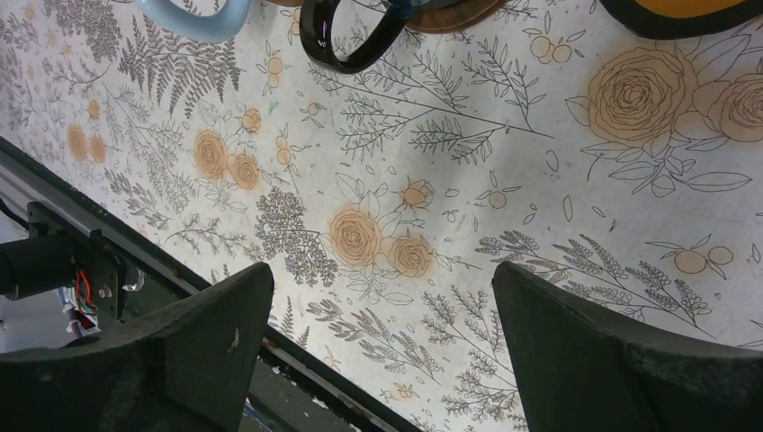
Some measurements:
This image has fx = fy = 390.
fingertip-to-light-blue cup distance - 178 mm
